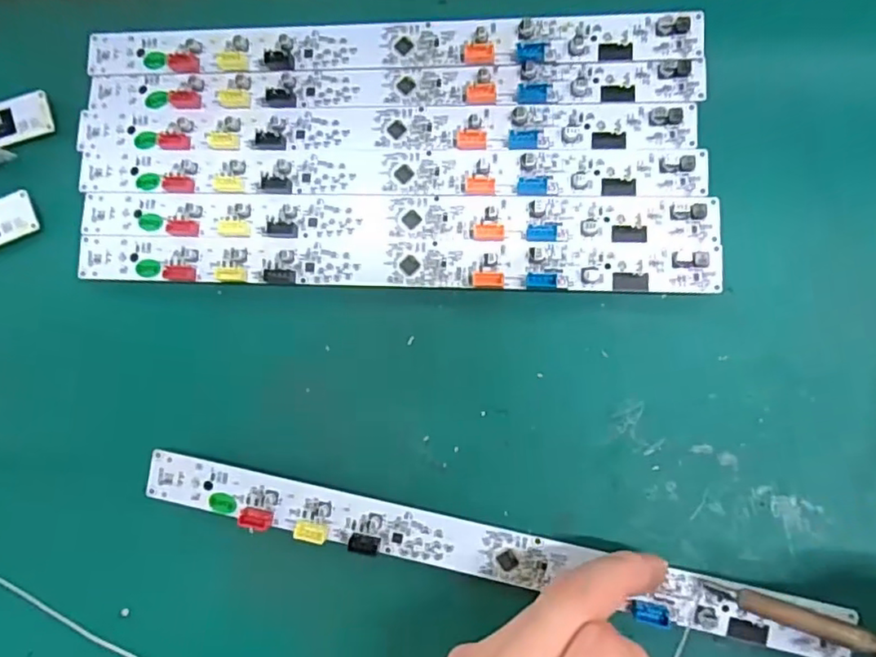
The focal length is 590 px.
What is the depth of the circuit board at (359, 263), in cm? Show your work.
Edge pixels: (77, 263), (722, 267)
Physical size: about 28.9 cm
Apparent size = sqrt((722 - 77)^2 + (267 - 263)^2) = 645 px
Distance from the camera = focal length * physical size / apparent size = 590 * 28.9 / 645 = 26.4 cm
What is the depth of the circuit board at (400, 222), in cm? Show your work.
Edge pixels: (83, 214), (721, 222)
Physical size: about 29.0 cm
Apparent size = sqrt((721 - 83)^2 + (222 - 214)^2) = 638 px
Distance from the camera = focal length * physical size / apparent size = 590 * 29.0 / 638 = 26.8 cm
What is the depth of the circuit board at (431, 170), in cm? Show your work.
Edge pixels: (79, 170), (709, 170)
Physical size: about 28.9 cm
Apparent size = 709 - 79 = 630 px
Distance from the camera = focal length * physical size / apparent size = 590 * 28.9 / 630 = 27.1 cm
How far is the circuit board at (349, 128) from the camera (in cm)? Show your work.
Edge pixels: (77, 132), (696, 128)
Physical size: about 28.6 cm
Apparent size = sqrt((696 - 77)^2 + (132 - 128)^2) = 619 px
Distance from the camera = focal length * physical size / apparent size = 590 * 28.6 / 619 = 27.3 cm
